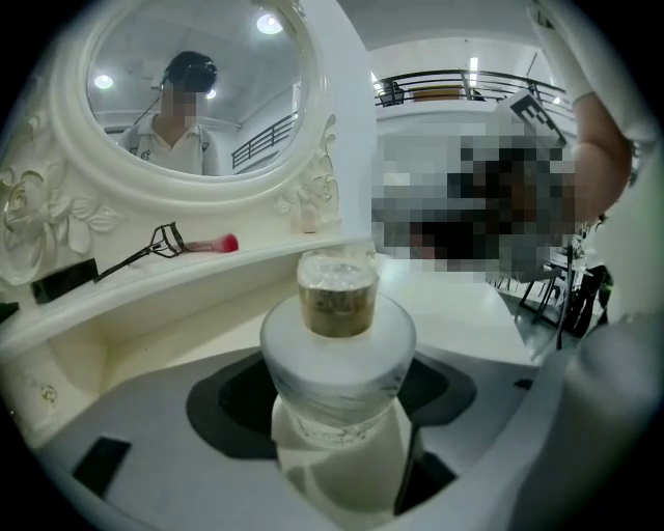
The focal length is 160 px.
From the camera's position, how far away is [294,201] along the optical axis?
30.8cm

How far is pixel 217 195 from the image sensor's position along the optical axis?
0.173 metres

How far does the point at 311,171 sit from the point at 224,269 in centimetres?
30.4

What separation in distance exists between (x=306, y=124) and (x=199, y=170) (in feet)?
1.831

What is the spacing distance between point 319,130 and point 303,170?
126mm

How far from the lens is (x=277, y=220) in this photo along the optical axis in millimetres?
285

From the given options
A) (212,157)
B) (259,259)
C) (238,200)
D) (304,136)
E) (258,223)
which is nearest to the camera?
(259,259)

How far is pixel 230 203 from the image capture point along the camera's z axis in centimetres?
19.3

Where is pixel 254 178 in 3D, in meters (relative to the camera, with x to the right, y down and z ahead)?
(-0.124, -0.138, 0.215)

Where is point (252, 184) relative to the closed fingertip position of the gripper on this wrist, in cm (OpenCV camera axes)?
(-13.3, -18.1, 10.4)

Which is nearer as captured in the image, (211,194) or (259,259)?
(259,259)

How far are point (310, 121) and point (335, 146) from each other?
0.112 metres

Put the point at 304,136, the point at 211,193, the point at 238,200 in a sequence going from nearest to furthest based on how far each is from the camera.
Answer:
the point at 211,193 < the point at 238,200 < the point at 304,136

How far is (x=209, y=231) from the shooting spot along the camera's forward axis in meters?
0.183

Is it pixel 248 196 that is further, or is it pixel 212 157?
pixel 212 157

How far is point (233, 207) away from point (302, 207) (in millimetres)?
156

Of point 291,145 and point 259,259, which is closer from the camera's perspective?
point 259,259

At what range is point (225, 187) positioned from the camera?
0.180m

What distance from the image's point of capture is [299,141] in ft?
0.927

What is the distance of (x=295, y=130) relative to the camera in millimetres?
290

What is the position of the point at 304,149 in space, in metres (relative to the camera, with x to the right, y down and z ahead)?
(-0.060, -0.248, 0.288)

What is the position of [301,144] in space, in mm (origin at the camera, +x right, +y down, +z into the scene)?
(-67, -259, 283)

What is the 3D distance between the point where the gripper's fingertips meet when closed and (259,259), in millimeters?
103

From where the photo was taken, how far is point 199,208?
0.160 meters

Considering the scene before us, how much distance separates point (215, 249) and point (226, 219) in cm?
9.4
